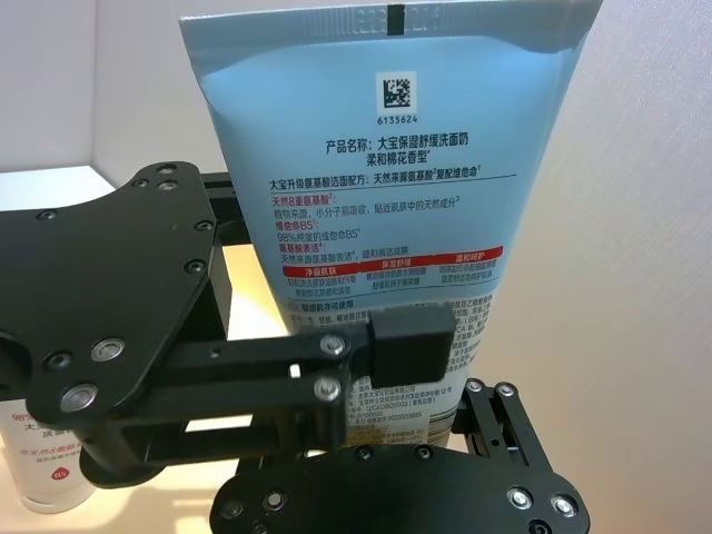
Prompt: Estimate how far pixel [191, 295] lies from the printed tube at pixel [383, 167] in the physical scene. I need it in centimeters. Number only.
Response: 5.1

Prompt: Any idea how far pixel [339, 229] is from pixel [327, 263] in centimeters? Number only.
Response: 0.9

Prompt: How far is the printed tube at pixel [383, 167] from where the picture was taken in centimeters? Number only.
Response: 9.2

